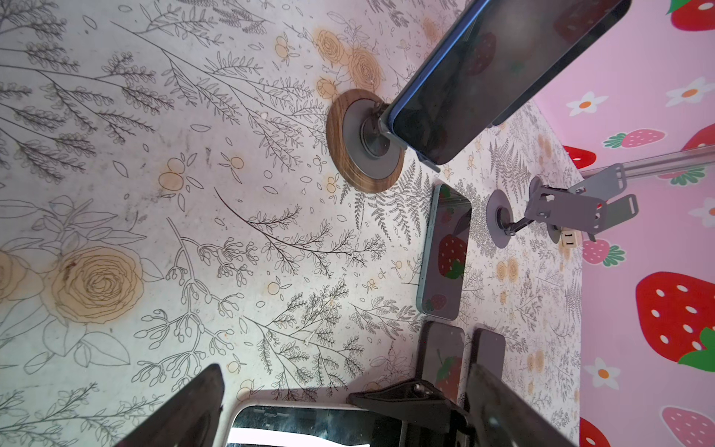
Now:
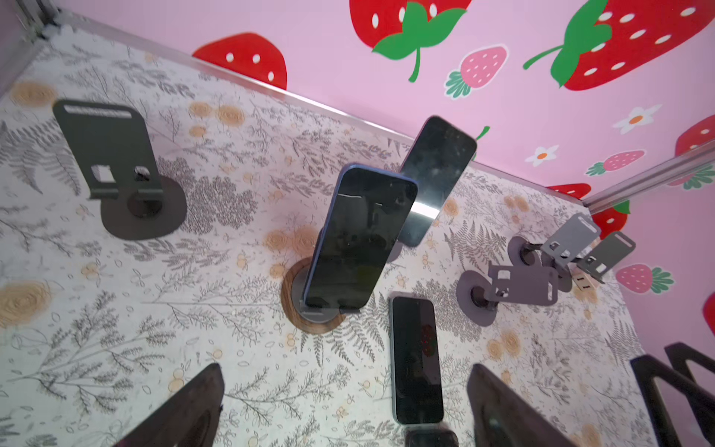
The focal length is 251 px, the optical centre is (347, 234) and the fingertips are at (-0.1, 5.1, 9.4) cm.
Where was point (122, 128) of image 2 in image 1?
out of view
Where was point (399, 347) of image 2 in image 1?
[436, 237]
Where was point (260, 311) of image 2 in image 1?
[300, 132]
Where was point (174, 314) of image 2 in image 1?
[174, 74]
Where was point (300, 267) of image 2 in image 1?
[357, 97]
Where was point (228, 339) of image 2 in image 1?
[254, 149]
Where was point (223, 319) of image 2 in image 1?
[249, 118]
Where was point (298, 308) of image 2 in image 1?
[348, 147]
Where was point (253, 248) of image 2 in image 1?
[298, 39]
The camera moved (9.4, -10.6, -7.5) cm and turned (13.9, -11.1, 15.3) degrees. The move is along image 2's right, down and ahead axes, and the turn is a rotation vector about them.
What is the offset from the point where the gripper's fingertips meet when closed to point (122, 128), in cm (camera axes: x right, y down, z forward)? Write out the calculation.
Match in image 1: out of view, so can't triangulate
Depth by eye ≈ 21.9 cm
Right of the camera ≈ -19.6 cm
Down from the camera ≈ -8.7 cm
Offset = (right, down, depth) - fingertips = (-19.6, -8.7, 21.9) - (-0.1, 5.1, 9.4) = (-19.5, -13.8, 12.5) cm
Between the fingers? no
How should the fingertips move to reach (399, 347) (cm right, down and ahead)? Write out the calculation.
Match in image 1: (436, 237)
Lens distortion: small
With the camera's turn undone = (436, 237) rotated by (-13.9, 11.1, -15.3) degrees = (504, 268)
Disparity in x = 504 - 399 = 105 px
Pixels from centre = 504 - 347 = 157 px
Depth = (focal length × move right - pixels from centre × move ahead) / disparity = (251 × 9.4 - 157 × (-7.5)) / 105 = (2359.4 - (-1177.5)) / 105 = 3536.9 / 105 = 33.7 cm
Right of the camera ≈ 7.1 cm
Down from the camera ≈ 14.2 cm
Offset = (right, down, depth) - fingertips = (7.1, 14.2, 33.7) - (-0.1, 5.1, 9.4) = (7.2, 9.1, 24.3) cm
Between the fingers? no
